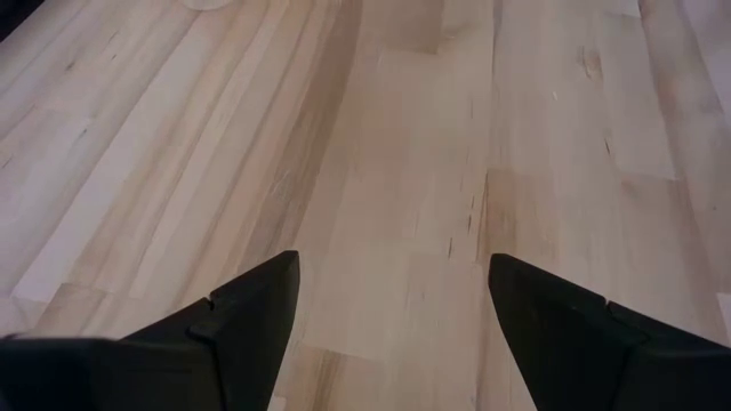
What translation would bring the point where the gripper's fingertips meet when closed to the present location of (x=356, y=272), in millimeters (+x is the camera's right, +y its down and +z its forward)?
(-17, 18, 107)

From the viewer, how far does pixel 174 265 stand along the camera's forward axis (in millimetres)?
212

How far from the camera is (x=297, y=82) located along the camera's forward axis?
286 millimetres

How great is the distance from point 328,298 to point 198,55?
0.741 feet

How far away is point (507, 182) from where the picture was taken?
25.2 cm

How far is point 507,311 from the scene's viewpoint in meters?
0.096

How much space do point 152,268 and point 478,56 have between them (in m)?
0.289

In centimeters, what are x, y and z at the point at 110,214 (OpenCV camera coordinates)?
(-15.9, 0.3, 22.6)

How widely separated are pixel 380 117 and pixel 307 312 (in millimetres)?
150

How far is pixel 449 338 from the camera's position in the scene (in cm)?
20.1

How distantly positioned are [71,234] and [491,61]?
32.7 centimetres

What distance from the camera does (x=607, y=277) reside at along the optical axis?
8.75 inches

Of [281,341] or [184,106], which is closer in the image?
[281,341]

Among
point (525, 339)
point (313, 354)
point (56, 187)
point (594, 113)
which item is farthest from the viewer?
point (594, 113)

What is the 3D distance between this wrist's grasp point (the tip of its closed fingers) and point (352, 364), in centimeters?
10.6

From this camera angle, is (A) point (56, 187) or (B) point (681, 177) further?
(B) point (681, 177)

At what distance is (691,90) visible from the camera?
0.303m

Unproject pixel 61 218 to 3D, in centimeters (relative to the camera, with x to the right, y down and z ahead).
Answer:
(-18.7, 0.6, 22.2)

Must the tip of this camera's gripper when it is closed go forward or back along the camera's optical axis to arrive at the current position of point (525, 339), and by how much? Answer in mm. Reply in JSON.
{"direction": "back", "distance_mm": 22}

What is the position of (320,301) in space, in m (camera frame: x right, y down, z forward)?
(-0.027, 0.052, 0.207)

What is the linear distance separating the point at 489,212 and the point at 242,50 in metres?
0.232

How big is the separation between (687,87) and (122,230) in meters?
0.437

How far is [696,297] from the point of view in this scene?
21.9 centimetres

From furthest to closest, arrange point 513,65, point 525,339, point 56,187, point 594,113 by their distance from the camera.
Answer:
1. point 513,65
2. point 594,113
3. point 56,187
4. point 525,339

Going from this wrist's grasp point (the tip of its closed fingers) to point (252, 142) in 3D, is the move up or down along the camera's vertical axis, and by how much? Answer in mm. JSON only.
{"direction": "up", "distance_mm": 65}

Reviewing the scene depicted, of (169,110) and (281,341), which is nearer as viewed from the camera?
(281,341)

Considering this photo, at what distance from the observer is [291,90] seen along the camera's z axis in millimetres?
282
